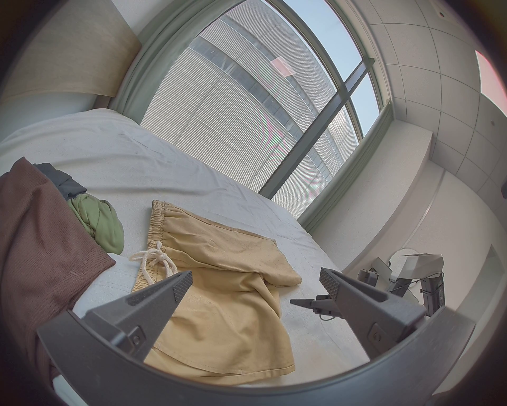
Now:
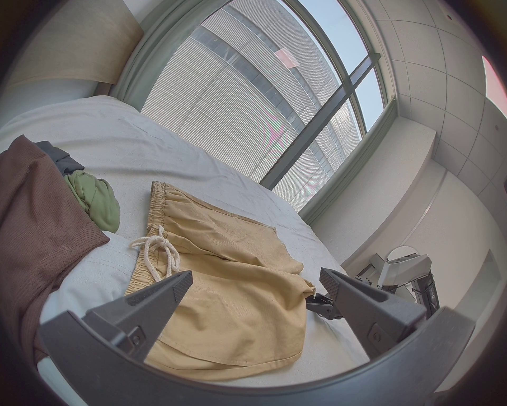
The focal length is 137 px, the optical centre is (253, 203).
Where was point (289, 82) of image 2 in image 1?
[285, 90]
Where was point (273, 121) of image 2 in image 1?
[271, 130]
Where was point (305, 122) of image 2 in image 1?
[303, 129]
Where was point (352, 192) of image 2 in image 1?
[352, 196]
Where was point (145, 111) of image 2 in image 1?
[145, 123]
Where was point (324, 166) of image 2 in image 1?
[323, 171]
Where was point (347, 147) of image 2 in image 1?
[344, 151]
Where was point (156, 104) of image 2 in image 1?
[155, 115]
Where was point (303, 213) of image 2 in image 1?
[303, 218]
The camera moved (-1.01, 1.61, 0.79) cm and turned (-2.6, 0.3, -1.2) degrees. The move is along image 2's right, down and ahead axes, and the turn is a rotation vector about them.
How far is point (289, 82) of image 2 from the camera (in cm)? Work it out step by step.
In image 1: (285, 90)
Lens distortion: too large to triangulate
Estimated depth ≈ 99.2 cm
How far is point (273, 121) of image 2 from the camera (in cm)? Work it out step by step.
In image 1: (271, 130)
Lens distortion: too large to triangulate
Estimated depth ≈ 119.3 cm
